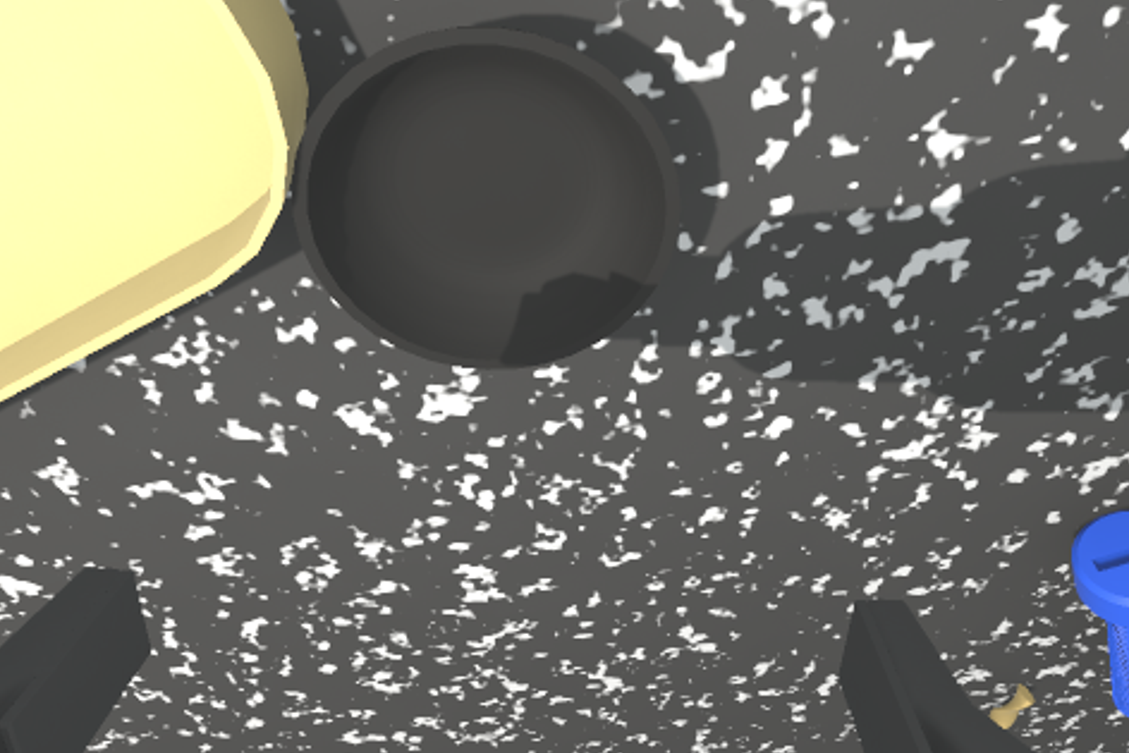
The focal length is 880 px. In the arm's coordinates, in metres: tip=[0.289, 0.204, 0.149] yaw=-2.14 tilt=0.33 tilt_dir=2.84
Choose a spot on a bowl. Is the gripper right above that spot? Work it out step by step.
Bowl: pixel (486, 197)
Going straight down, the gripper lands at: (500, 193)
Gap right in the image: about -0.003 m
Gap up in the image: about -0.001 m
Image right, in the arm's axes = (cos(yaw), sin(yaw)) = (cos(-2.14), sin(-2.14)) = (-0.539, -0.842)
Image up, in the arm's axes = (-sin(yaw), cos(yaw)) = (0.842, -0.539)
Move = gap right * image right + gap up * image up = -0.003 * (-0.539, -0.842) + (-0.001) * (0.842, -0.539) = (0.001, 0.003) m
Target = tip + move = (0.289, 0.204) + (0.001, 0.003) = (0.290, 0.207) m
Distance to move = sqrt(0.001^2 + 0.003^2) = 0.003 m
Lined up (within 0.02 m)? 0.003 < 0.02, so yes
